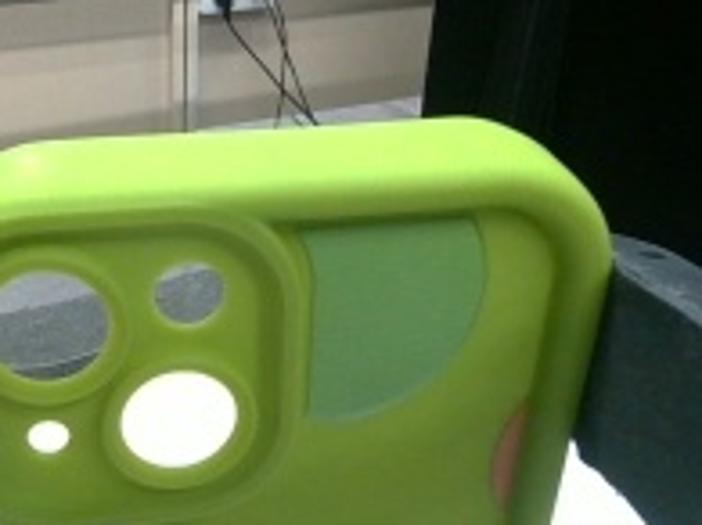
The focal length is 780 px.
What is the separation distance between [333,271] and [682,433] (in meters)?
0.036

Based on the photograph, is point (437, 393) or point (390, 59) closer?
point (437, 393)

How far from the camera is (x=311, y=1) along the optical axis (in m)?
1.742

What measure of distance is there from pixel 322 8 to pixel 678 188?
2.710 feet

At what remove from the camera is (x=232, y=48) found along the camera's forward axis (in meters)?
1.684

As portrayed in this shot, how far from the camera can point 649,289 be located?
8.3cm

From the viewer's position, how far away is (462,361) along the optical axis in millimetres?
87

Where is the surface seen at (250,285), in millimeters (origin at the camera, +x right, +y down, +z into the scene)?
(-10, 2, 76)

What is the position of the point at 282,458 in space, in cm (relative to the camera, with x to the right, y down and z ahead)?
(-0.7, 2.0, 8.3)

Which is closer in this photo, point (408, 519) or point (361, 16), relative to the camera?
point (408, 519)

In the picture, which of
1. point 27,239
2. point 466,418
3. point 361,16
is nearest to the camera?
point 27,239

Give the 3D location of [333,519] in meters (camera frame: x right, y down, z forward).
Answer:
(-0.002, 0.029, 0.090)

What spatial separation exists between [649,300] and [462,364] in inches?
0.74

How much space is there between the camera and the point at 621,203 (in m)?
1.489

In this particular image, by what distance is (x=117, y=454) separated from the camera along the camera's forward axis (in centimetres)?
7.7

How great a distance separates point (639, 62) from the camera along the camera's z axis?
137.7 cm

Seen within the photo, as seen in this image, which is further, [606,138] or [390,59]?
[390,59]

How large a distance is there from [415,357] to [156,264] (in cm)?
2.9

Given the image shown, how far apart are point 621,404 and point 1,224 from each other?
2.60 inches

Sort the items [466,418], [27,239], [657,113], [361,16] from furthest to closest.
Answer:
[361,16] > [657,113] > [466,418] > [27,239]

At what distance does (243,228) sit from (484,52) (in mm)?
1469

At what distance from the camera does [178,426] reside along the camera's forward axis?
0.079 m

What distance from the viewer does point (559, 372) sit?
9.1 centimetres
